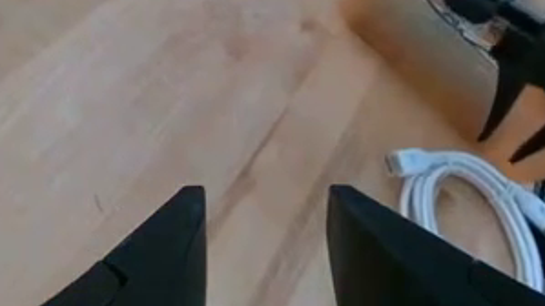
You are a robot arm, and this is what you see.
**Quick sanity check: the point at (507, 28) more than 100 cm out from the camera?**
no

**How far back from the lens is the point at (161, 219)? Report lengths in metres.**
Around 0.091 m.

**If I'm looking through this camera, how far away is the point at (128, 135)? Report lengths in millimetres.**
The depth is 348 mm.

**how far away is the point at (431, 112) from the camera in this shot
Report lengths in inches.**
The depth is 20.9 in.

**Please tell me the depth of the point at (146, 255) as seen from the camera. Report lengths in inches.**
Approximately 3.0 in.

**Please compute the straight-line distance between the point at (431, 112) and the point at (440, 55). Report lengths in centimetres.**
Somewhere around 5.5 cm.

